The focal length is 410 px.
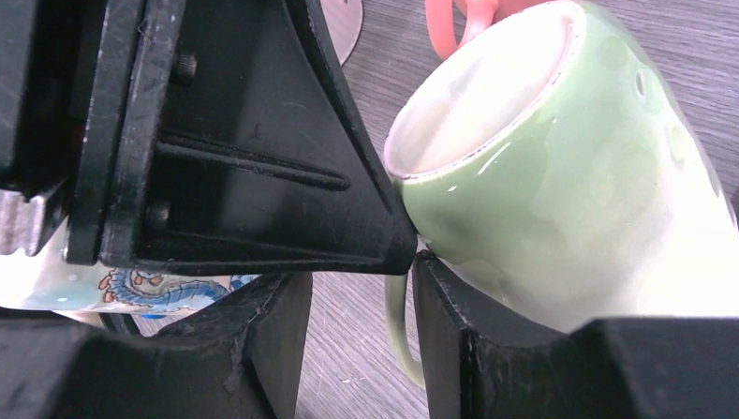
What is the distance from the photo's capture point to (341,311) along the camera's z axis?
0.248m

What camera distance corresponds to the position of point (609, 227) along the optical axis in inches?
4.14

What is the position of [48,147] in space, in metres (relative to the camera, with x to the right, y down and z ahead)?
(-0.052, -0.010, 0.065)

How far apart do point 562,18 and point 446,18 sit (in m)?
0.083

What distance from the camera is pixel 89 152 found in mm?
65

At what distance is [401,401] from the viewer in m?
0.217

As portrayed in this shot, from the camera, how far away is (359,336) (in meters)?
0.238

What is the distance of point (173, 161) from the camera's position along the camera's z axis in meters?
0.084

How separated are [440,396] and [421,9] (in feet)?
0.776

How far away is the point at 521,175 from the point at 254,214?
66 mm

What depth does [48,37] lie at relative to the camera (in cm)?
6.1

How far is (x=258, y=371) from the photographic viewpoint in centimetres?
7.7

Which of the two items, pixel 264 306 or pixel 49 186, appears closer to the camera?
pixel 49 186

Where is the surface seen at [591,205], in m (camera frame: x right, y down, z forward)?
(0.057, -0.001, 0.104)

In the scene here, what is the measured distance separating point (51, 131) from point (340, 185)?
0.195ft

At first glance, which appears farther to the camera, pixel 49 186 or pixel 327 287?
pixel 327 287

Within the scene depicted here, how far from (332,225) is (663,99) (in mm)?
93

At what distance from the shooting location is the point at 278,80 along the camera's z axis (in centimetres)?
9.0

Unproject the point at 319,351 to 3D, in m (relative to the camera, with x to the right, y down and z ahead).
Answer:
(-0.031, 0.088, 0.251)

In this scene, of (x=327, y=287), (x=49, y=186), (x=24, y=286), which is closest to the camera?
(x=49, y=186)

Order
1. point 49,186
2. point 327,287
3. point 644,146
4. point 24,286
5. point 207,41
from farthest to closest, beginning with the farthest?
point 327,287 → point 24,286 → point 644,146 → point 207,41 → point 49,186

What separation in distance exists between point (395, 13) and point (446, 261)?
20.2 centimetres

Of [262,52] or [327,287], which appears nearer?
[262,52]
